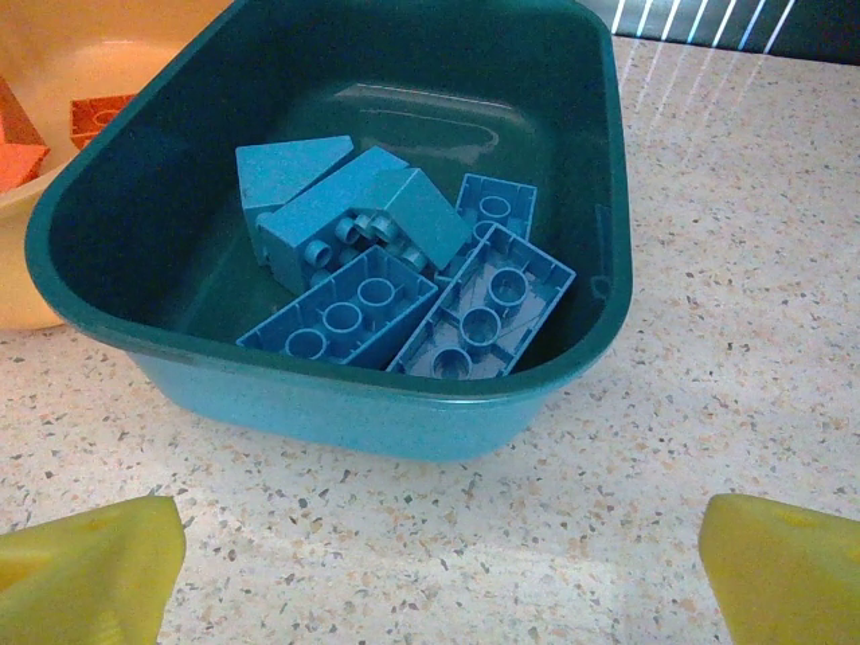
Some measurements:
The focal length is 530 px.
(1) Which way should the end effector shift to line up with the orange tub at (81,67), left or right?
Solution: left
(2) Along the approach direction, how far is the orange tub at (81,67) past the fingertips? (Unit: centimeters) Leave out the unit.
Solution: 28.1
